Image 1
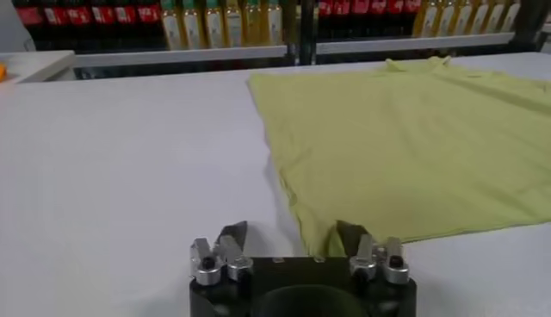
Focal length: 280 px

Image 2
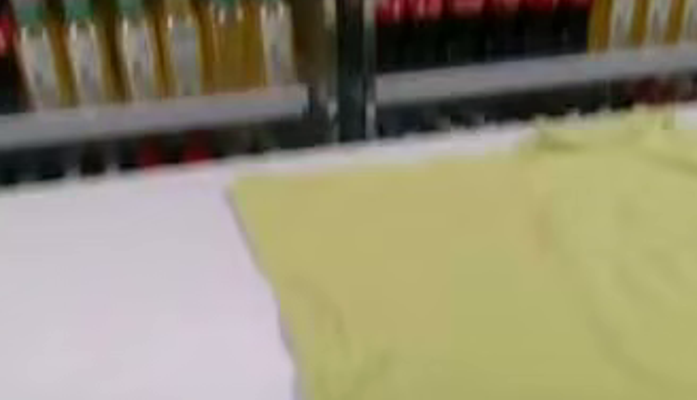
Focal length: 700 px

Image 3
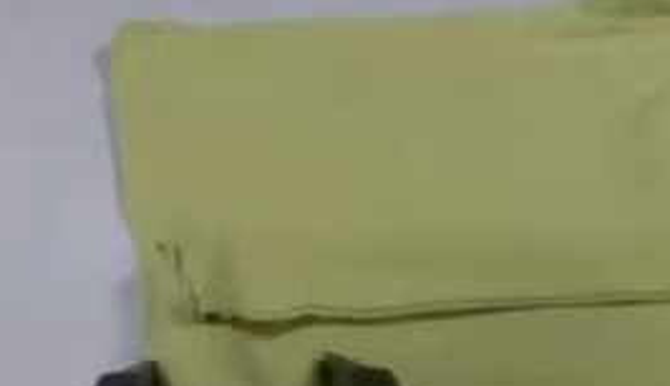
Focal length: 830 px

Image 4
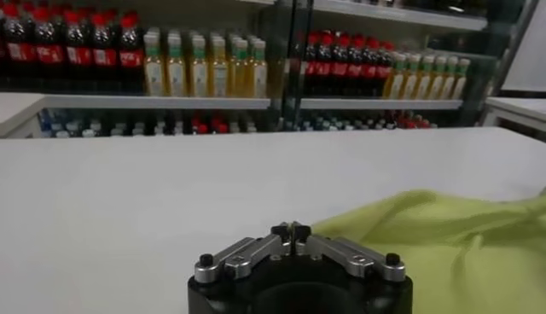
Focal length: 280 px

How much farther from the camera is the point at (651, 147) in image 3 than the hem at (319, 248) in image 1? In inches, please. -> 4.9 inches
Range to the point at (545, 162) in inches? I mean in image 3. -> approximately 13.8 inches
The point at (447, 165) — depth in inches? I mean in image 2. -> approximately 24.4 inches
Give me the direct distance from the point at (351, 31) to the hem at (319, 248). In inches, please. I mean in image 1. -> approximately 42.2 inches
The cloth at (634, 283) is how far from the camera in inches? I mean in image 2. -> approximately 17.2 inches
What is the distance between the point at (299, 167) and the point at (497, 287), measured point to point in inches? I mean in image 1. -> approximately 7.4 inches
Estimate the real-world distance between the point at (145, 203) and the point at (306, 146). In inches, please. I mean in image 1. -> approximately 7.3 inches
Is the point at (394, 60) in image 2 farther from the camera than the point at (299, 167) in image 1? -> yep
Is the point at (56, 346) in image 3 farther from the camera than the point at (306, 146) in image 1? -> nope
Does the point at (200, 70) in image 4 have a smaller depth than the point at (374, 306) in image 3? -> nope
